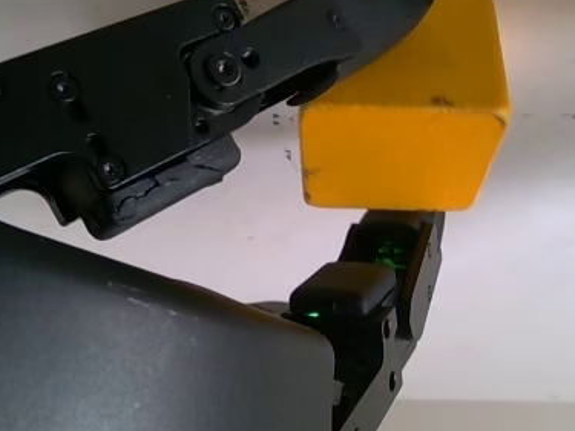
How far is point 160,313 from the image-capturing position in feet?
0.228

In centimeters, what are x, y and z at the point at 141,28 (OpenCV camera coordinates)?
(-2.1, -2.7, 8.7)

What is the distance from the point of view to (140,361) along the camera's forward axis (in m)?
0.067

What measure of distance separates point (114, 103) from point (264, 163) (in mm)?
167

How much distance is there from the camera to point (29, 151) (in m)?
0.077

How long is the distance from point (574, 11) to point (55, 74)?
5.56 inches

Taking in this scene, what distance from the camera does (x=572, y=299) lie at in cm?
35.3

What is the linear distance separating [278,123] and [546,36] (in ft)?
0.317

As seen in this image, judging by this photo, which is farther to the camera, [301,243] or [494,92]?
[301,243]

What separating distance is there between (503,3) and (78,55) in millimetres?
124

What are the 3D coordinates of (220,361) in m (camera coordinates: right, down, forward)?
(-0.008, 0.018, 0.076)

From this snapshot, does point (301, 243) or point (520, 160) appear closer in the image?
point (520, 160)

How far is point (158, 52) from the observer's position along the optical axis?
0.288ft

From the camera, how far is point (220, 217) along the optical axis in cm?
29.7

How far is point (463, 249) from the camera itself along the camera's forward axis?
30.6 centimetres

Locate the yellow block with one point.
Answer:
(411, 118)

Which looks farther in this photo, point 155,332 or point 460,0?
point 460,0

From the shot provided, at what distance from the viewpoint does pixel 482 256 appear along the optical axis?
311mm
